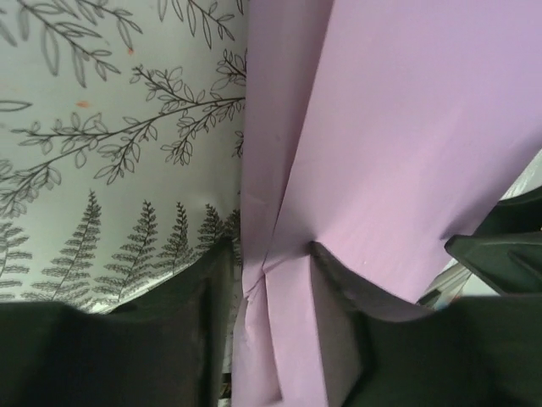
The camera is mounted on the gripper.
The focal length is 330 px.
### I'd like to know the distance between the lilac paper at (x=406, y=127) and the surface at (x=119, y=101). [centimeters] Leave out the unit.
11.6

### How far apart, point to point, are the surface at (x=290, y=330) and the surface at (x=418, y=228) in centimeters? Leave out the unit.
9.9

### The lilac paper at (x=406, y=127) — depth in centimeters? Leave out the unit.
14.6

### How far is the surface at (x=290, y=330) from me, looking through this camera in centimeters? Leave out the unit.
17.6

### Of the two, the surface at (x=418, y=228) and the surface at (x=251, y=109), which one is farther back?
surface at (x=418, y=228)

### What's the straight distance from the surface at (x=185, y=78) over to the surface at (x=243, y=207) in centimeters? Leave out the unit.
5.2

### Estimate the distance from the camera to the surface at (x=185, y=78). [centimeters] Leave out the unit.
9.8

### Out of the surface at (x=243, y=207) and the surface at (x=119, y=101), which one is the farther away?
surface at (x=243, y=207)

